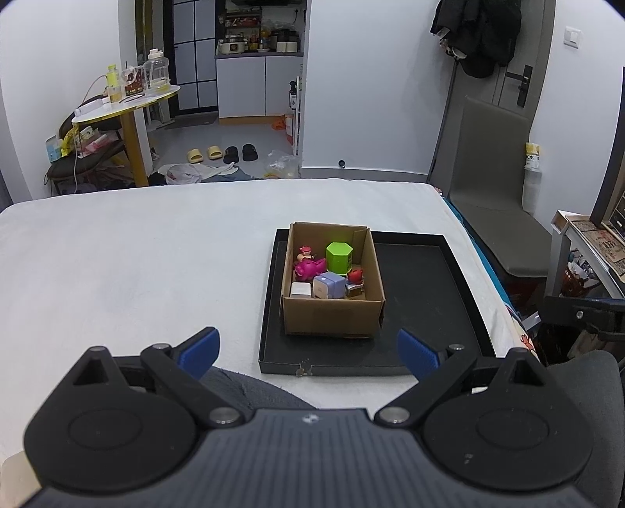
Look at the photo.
(1) I'd like the distance from the camera to the point at 203,102.
Solution: 111.7 inches.
(2) Check if the point at 499,291 is closer to camera than the point at 338,40.
Solution: Yep.
(3) Estimate how far from the lens the point at 67,334 is.
Solution: 17.2 inches.
(4) how far apart the point at 532,226 and the point at 67,334
Solution: 57.3 inches.
